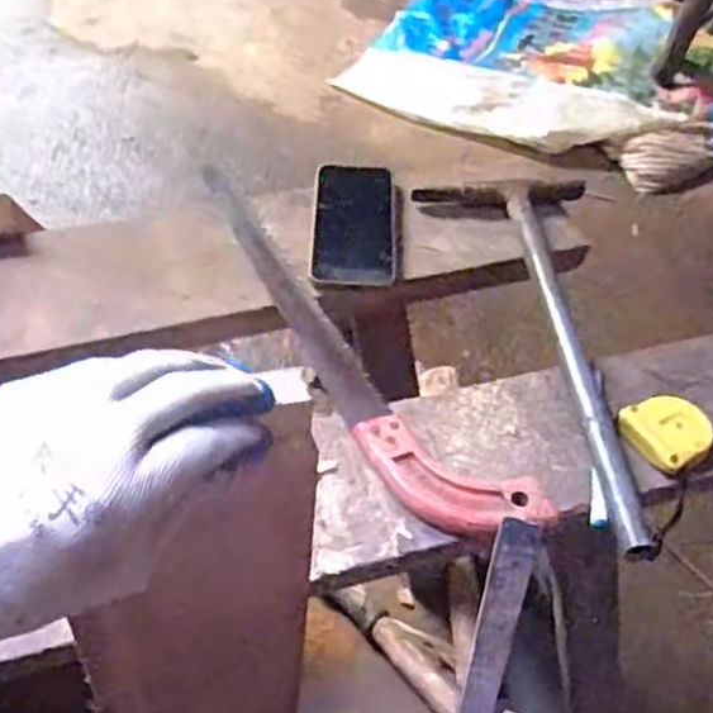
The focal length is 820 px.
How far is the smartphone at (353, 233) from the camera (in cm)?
75.9
